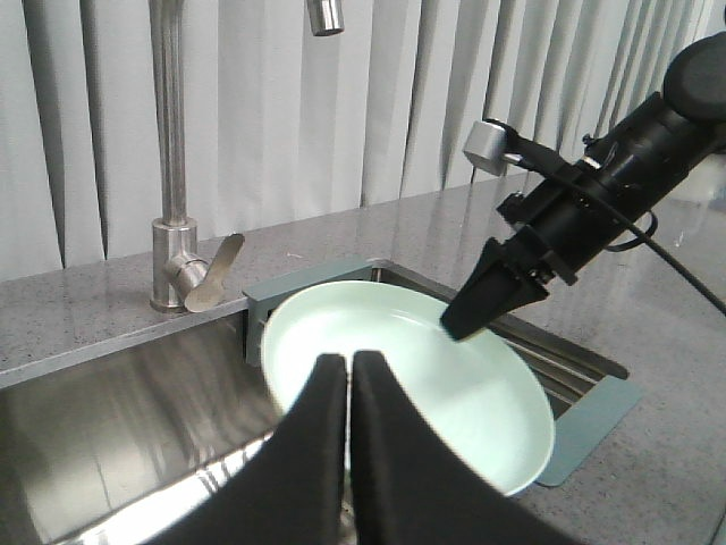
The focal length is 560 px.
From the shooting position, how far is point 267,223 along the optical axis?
84.9 centimetres

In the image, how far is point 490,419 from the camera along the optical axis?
14.12 inches

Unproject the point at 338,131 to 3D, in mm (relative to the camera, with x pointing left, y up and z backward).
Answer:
(11, 191, -909)

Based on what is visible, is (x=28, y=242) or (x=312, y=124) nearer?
(x=28, y=242)

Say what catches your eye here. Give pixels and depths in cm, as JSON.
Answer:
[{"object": "plate", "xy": [431, 374], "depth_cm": 38.8}]

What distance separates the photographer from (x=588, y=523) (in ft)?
1.25

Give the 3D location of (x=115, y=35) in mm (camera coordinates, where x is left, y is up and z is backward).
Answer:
(253, 235, -624)

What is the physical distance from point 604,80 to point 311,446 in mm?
1601

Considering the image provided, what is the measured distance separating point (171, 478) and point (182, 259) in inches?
8.68

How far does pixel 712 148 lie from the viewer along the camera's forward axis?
14.06 inches

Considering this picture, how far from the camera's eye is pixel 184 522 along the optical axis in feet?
0.20

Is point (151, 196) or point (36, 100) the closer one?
point (36, 100)

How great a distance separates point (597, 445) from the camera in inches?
17.76

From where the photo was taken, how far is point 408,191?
1.05 metres

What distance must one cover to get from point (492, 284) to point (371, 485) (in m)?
0.34

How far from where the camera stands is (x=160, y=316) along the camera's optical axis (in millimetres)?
570

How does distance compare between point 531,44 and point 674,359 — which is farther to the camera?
point 531,44

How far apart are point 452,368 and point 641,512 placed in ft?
0.54
